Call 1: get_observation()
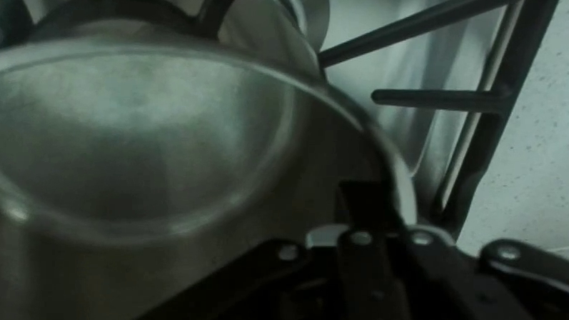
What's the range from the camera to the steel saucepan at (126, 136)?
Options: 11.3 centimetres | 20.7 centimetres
20.7 centimetres
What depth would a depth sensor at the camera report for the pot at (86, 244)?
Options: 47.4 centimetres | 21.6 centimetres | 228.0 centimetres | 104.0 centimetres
21.6 centimetres
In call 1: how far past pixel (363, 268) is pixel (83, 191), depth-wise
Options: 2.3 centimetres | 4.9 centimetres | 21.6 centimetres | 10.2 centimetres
10.2 centimetres
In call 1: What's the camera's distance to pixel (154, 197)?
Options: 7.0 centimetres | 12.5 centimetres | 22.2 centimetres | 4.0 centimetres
22.2 centimetres
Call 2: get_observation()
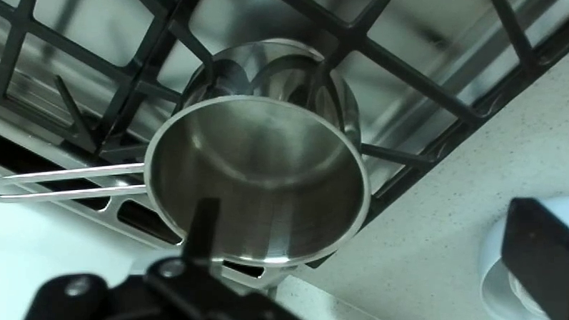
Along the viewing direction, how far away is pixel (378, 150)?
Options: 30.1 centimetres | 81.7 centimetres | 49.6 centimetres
49.6 centimetres
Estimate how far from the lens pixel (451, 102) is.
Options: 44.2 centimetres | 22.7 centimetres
44.2 centimetres
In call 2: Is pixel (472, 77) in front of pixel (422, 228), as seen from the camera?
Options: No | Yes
Yes
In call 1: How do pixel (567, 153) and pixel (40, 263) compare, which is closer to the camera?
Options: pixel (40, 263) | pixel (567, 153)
pixel (40, 263)
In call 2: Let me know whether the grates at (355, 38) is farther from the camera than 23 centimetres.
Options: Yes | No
Yes
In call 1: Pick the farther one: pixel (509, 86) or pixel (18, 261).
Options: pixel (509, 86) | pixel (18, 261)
pixel (509, 86)
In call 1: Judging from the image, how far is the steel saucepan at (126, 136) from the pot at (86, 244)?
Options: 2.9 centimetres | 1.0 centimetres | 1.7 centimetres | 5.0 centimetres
5.0 centimetres
